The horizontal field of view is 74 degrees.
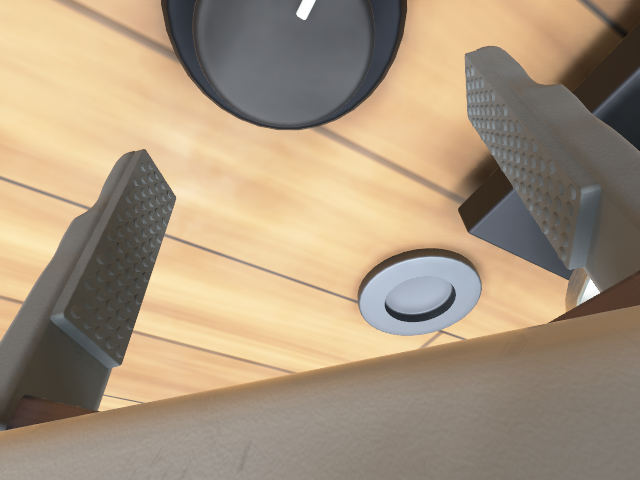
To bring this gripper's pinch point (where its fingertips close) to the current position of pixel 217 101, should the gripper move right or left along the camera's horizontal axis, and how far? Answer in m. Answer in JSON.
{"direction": "left", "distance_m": 0.043}

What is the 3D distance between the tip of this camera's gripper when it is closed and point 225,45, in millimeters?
49

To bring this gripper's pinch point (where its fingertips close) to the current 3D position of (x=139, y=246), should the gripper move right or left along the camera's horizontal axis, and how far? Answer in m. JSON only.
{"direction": "left", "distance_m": 0.048}

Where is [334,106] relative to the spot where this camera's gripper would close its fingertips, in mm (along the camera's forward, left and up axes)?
(33, -11, 19)

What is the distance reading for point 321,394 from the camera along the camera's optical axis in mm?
47

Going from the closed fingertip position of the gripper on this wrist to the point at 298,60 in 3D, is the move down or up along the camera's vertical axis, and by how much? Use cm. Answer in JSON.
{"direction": "up", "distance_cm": 3.3}

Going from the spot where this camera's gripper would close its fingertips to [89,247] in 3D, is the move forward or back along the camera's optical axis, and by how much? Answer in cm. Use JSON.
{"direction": "back", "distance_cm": 3.4}

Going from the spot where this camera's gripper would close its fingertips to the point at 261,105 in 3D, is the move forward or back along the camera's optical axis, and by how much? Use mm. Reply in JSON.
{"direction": "forward", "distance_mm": 31}

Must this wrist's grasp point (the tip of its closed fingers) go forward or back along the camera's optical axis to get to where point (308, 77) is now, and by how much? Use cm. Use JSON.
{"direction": "forward", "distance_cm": 2.4}

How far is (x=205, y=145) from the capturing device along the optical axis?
22.8 cm

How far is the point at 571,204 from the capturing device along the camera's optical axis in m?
0.081

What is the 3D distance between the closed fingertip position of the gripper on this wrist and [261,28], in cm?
4.5

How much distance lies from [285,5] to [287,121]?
1.72 inches

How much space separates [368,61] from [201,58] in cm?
6.3

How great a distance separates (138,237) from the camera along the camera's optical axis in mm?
125

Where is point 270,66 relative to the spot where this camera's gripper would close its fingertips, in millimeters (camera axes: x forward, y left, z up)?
(21, 14, 31)

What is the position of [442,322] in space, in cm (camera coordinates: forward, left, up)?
(33.1, -9.5, -6.4)

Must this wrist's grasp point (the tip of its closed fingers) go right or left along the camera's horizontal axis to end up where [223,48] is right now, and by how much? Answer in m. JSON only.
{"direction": "left", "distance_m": 0.031}

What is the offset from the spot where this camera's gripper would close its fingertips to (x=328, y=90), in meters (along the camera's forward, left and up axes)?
(0.028, -0.008, 0.024)
